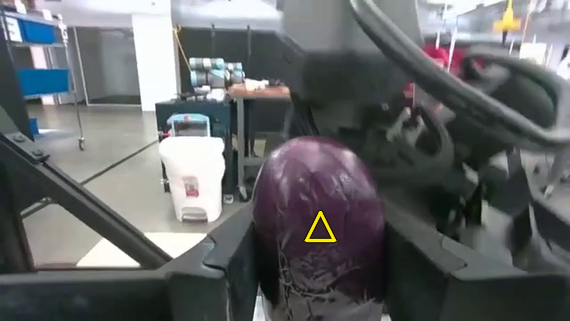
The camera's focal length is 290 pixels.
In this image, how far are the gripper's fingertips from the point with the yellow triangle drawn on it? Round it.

about 3 cm

